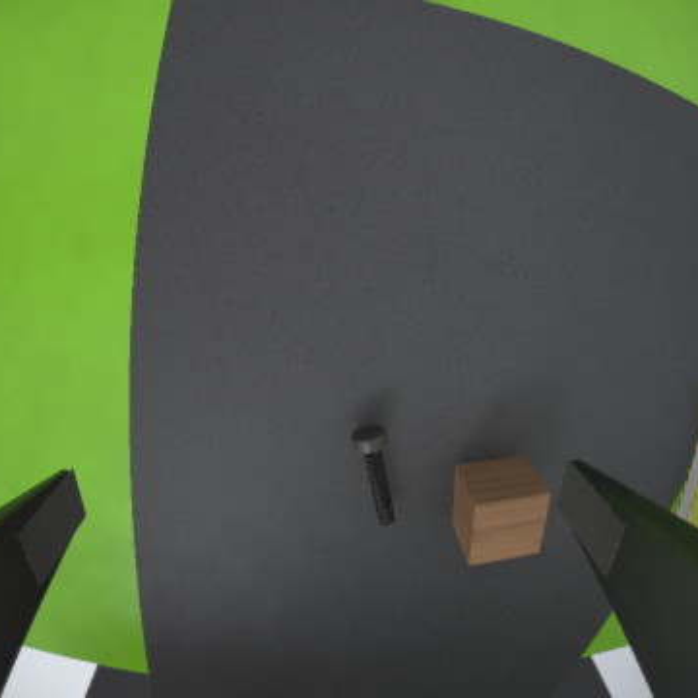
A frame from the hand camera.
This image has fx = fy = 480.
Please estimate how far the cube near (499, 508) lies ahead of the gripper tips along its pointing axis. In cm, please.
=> 10.8
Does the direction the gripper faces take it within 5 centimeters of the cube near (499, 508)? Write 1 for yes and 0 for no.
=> 0
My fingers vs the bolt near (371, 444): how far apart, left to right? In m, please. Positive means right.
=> 0.027
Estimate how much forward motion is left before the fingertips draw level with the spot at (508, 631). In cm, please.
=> 15.3
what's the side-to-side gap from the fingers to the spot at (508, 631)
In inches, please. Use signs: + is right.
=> 6.0
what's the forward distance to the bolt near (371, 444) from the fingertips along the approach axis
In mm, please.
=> 131
